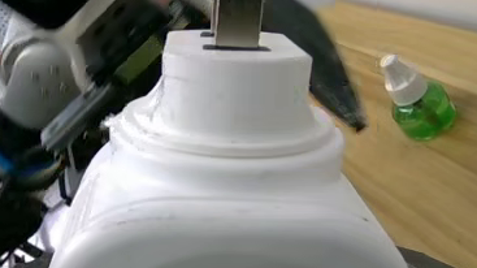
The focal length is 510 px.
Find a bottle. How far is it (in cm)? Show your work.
Pixel: (424, 113)
Endpoints: (390, 54), (437, 136)
Span in pixels = √((437 - 390)² + (136 - 54)²) = 95 px
Physical span ≈ 8.2 cm
Distance = focal length · physical span / span in pixels = 510 · 8.2 / 95 = 44.0 cm
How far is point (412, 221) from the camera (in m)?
0.41
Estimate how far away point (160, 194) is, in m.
0.07
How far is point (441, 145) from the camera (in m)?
0.43
